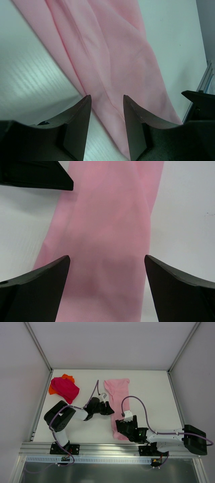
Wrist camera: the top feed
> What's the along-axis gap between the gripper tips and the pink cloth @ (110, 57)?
Around 6 cm
